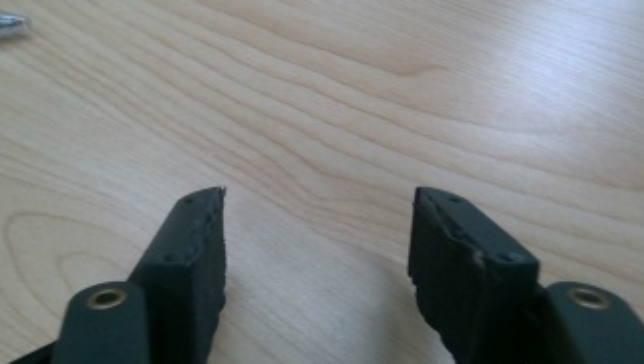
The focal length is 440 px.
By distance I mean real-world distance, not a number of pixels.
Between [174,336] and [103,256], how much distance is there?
2.26 inches

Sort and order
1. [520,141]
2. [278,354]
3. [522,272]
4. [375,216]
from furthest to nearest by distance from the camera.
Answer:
1. [520,141]
2. [375,216]
3. [278,354]
4. [522,272]

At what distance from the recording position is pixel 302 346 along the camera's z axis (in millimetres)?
103

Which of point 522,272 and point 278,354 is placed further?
point 278,354

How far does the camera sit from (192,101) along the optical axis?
0.481 ft

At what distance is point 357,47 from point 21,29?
5.08 inches

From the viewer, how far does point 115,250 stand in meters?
0.113

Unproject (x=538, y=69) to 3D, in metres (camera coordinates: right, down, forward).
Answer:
(0.079, -0.042, 0.170)

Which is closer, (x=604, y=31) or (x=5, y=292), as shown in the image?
(x=5, y=292)

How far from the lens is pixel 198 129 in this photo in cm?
14.0

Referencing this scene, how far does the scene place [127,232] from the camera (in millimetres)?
116

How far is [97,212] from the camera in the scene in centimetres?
11.9

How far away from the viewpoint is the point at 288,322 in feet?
0.348

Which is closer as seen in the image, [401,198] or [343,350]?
[343,350]

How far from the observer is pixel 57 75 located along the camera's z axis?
5.87 inches

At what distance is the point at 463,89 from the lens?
16.0 cm

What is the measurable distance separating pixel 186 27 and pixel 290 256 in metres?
0.107

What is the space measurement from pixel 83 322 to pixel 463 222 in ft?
0.208

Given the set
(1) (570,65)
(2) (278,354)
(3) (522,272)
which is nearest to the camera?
(3) (522,272)

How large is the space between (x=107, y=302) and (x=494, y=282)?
2.31 inches

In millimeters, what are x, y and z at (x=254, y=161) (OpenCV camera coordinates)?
(-21, -6, 134)

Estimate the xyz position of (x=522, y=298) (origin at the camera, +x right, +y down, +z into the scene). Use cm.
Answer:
(3.1, 1.8, 7.0)

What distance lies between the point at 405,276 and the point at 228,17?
12.4cm
